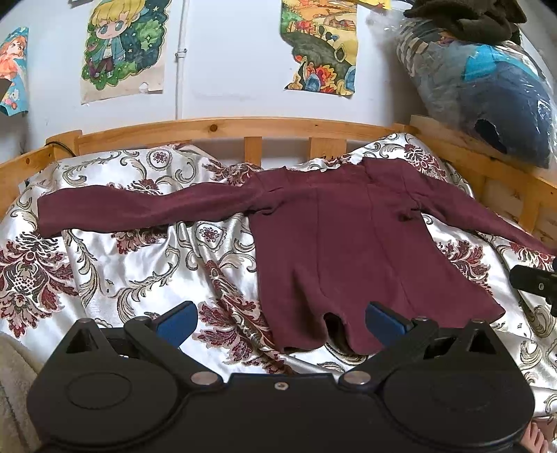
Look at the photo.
Between the wooden bed rail located at column 216, row 127 and the floral satin bedspread located at column 115, row 265, which is at greater depth?
the wooden bed rail
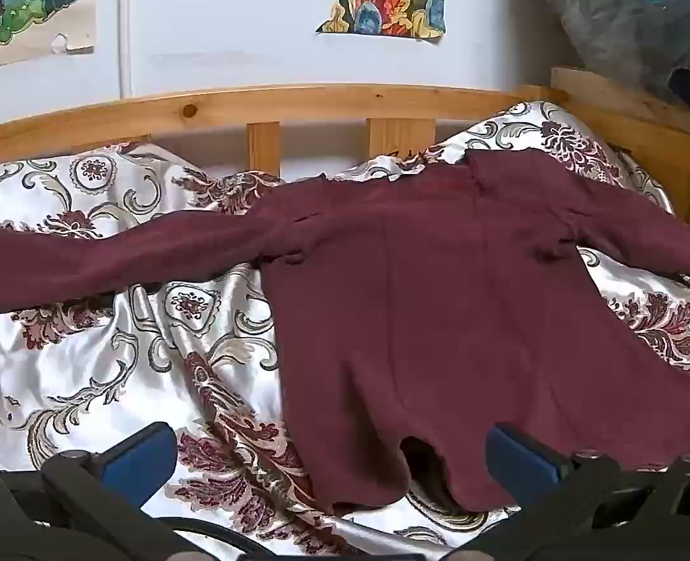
Between the floral satin bedspread located at column 25, row 382 and the spot at column 485, row 61, which is at greater depth?
the spot at column 485, row 61
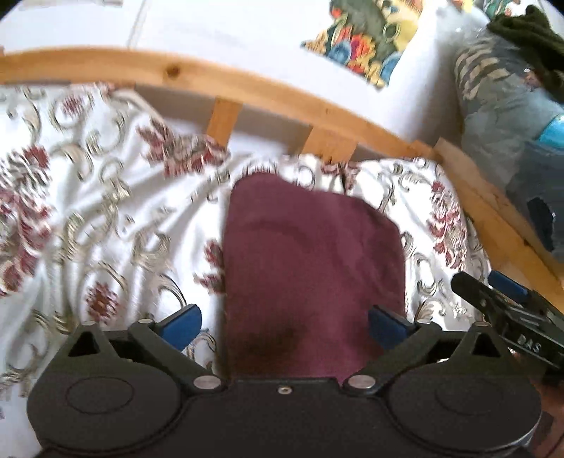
Between the floral bedspread located at column 88, row 226 and the wooden bed rail located at column 247, row 88, which is at greater depth?
the wooden bed rail
